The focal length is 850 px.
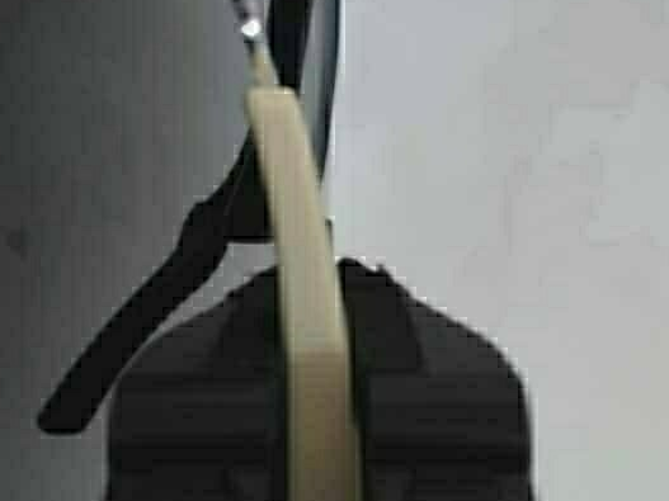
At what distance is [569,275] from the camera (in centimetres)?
82.6

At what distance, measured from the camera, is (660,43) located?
2.416ft

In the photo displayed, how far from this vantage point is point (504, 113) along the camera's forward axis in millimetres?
793

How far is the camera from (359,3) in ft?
2.42

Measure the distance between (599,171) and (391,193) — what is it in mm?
197

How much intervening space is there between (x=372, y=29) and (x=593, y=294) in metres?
0.33

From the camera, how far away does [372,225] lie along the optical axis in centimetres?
84.7

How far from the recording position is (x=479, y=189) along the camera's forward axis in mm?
819

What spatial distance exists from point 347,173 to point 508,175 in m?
0.16

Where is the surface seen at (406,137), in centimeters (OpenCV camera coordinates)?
(6.9, -10.9, 81.4)

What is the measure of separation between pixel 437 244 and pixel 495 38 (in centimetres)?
20.6

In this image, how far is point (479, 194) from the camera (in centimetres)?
82.0

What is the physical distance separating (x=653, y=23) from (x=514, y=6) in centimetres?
11.8

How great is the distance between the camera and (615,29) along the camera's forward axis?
73.2 cm

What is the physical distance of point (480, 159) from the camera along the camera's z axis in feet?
2.66

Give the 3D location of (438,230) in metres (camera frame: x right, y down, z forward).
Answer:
(0.103, -0.020, 0.837)

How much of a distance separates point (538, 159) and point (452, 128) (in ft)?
0.28

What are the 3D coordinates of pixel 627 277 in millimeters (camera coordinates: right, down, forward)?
(283, 26, 816)
